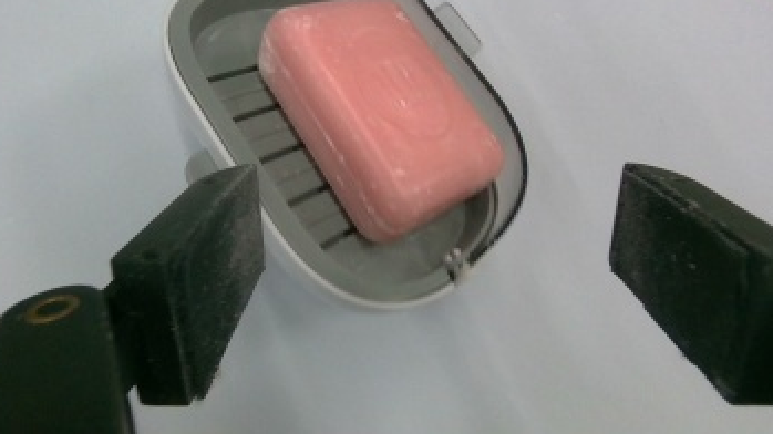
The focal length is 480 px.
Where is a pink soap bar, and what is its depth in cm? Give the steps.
Pixel: (395, 133)
Edges: (315, 5), (444, 212)
Span in the image = sqrt((444 - 315)^2 + (212 - 5)^2) = 244 px
Real span ≈ 7.7 cm
Distance from the camera = focal length * real span / span in the image = 480 * 7.7 / 244 = 15.1 cm
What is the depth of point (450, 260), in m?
0.145
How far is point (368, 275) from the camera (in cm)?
13.9
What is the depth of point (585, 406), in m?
0.177
